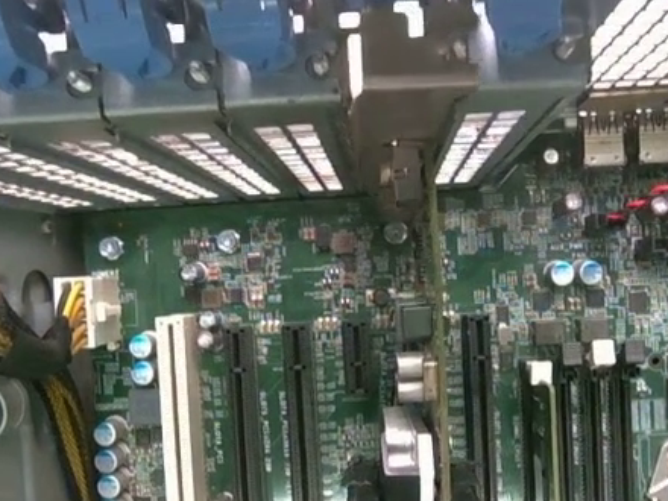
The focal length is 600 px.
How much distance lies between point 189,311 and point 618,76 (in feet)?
0.515

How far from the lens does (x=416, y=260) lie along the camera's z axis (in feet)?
0.680

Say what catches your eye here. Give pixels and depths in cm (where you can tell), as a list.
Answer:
- motherboard (277, 281): 21.3 cm
- gpu (412, 372)

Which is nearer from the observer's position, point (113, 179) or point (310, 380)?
point (113, 179)

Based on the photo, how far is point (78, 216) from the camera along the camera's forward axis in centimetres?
22.1

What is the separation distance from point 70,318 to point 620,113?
0.596 feet

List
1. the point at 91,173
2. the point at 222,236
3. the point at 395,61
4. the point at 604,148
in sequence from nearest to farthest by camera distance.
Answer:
the point at 395,61 → the point at 91,173 → the point at 604,148 → the point at 222,236

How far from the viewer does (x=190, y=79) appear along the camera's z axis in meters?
0.104

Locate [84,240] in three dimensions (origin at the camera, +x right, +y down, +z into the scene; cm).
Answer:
(-8.9, -0.3, 22.2)

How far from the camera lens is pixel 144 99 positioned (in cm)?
10.5

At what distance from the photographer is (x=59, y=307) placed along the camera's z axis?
0.612 feet

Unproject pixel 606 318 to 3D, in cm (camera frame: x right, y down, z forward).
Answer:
(9.5, 2.4, 20.1)

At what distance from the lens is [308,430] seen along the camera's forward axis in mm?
208

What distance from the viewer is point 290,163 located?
0.153 metres

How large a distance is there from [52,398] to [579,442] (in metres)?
0.177

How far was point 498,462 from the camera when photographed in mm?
202

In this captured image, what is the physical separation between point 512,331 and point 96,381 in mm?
149

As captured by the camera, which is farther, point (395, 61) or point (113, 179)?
point (113, 179)
